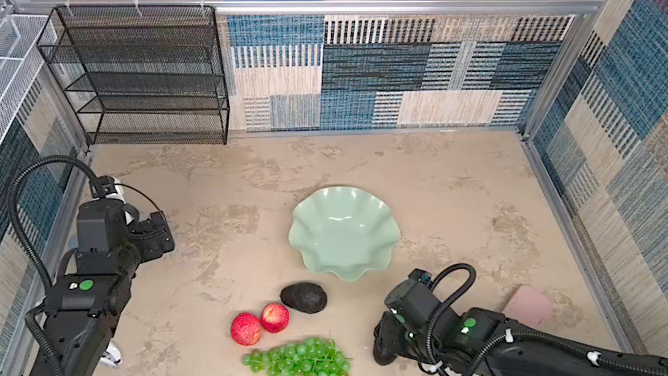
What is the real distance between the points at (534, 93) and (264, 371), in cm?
94.5
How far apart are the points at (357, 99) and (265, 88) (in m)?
0.239
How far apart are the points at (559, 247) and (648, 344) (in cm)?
23.0
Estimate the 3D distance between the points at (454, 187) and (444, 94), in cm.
24.8
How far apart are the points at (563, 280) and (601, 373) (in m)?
0.529
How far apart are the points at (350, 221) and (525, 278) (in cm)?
37.6
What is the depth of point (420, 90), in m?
1.186
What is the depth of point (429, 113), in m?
1.242
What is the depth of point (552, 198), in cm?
115.3
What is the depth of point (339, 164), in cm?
117.5
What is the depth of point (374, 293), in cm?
95.0
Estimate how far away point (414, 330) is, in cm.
68.2
